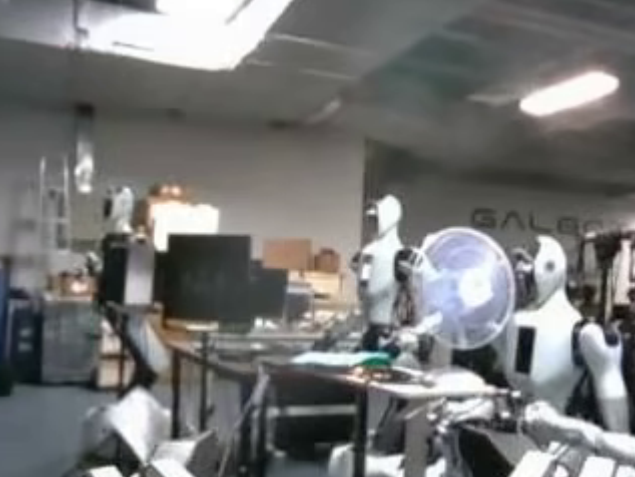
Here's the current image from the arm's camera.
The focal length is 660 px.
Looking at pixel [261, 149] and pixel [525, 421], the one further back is pixel [261, 149].
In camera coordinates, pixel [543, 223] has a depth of 6.97 metres.
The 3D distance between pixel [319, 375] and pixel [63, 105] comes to 6.21 metres.
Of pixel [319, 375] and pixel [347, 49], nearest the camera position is pixel [319, 375].
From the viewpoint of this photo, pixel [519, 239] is 7.00 metres away.
